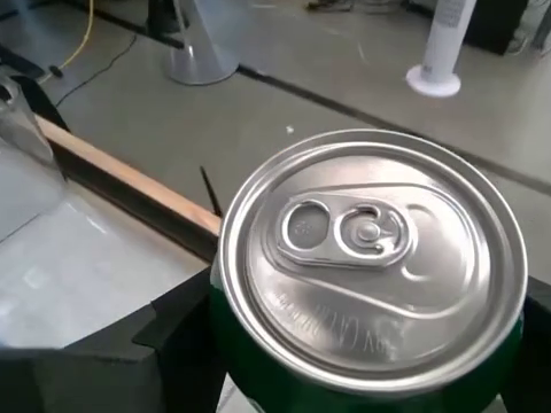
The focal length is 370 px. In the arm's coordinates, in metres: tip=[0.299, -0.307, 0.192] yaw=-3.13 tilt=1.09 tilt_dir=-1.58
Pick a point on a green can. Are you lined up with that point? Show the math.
Green can: pixel (370, 288)
Going straight down, the gripper lands at: (355, 269)
Offset right in the picture ≈ -0.002 m
Offset up in the picture ≈ -0.024 m
Picture right, in the arm's axes = (cos(yaw), sin(yaw)) = (cos(-3.13), sin(-3.13)) = (-1.000, -0.012)
Picture up, in the arm's axes = (-sin(yaw), cos(yaw)) = (0.012, -1.000)
Move = offset right · picture right + offset up · picture up = -0.002 · (-1.000, -0.012) + (-0.024) · (0.012, -1.000) = (0.002, 0.024) m
Goal = tip + move = (0.299, -0.307) + (0.002, 0.024) = (0.301, -0.283) m
Length of the move = √(0.002² + 0.024²) = 0.024 m
Lined up (within 0.02 m)? 0.024 ≥ 0.02, so no
